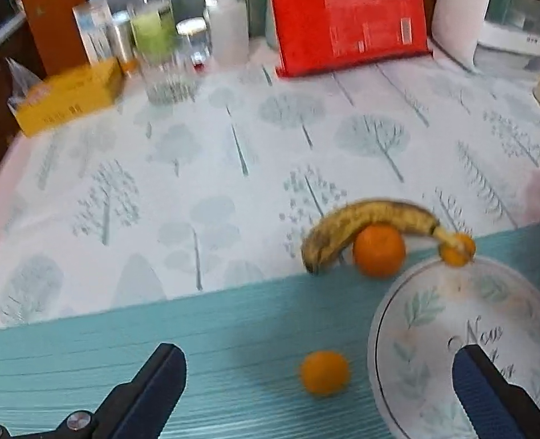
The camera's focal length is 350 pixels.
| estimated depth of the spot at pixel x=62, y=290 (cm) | 30.3 |
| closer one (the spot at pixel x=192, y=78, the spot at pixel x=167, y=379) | spot at pixel x=167, y=379 |
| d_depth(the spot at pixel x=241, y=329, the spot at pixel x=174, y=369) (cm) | 16.8 |
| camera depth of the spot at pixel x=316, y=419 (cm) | 22.2 |
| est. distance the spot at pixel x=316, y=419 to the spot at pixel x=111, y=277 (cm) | 22.4 |
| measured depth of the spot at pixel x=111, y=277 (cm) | 30.9 |
